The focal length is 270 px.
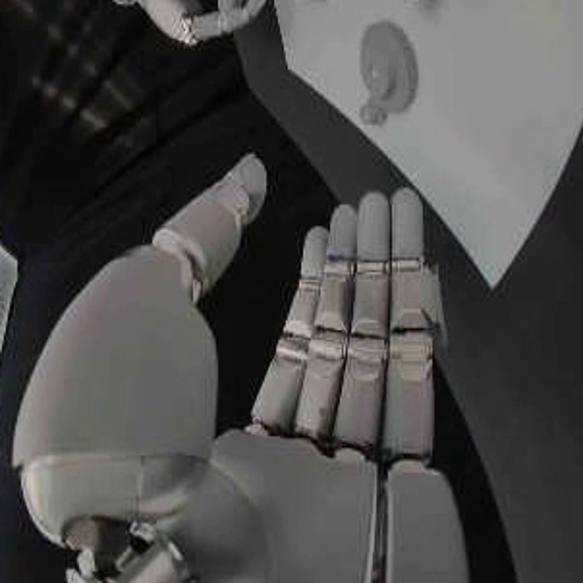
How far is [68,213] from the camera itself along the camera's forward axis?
1361 mm

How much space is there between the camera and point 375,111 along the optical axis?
0.723ft

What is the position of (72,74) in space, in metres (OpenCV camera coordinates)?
(-1.079, -0.913, 0.856)

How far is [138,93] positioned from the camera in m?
1.168

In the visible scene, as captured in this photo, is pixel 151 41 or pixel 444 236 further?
pixel 151 41

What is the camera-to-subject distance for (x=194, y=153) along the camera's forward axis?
134.7cm

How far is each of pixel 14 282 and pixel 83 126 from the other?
1007 mm

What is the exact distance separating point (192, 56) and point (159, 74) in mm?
203

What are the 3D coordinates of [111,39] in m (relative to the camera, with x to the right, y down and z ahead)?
(-0.840, -1.016, 0.861)

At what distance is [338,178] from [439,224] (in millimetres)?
249

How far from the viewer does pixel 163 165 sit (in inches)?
53.17

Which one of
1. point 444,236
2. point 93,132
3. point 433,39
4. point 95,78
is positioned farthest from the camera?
point 93,132

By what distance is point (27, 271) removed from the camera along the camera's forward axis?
117.0 cm

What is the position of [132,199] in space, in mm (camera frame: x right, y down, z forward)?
(-881, -418, 1267)

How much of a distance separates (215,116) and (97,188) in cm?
90.2

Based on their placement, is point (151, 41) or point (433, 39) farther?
point (151, 41)

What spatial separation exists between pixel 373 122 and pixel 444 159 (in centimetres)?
7.5

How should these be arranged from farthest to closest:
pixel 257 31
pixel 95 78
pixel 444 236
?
pixel 95 78, pixel 257 31, pixel 444 236

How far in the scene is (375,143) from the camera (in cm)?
28.4

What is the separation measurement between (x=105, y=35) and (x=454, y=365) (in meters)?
1.613

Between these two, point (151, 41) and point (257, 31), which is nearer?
point (257, 31)

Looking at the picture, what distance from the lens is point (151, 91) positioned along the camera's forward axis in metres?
1.207

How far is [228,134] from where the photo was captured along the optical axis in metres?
1.376
